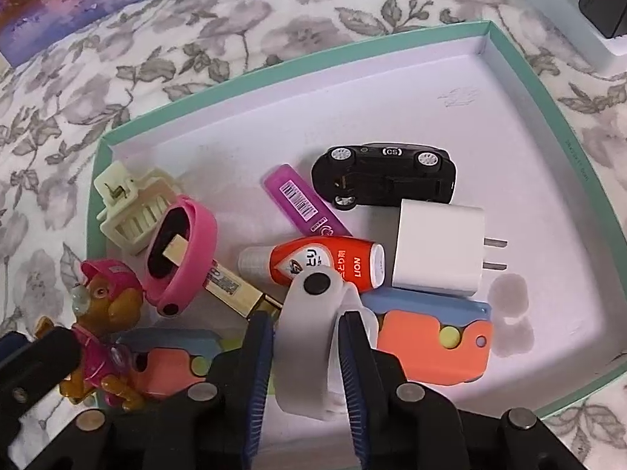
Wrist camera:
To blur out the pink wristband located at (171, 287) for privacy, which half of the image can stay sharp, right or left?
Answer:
Right.
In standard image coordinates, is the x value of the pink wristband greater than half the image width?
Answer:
No.
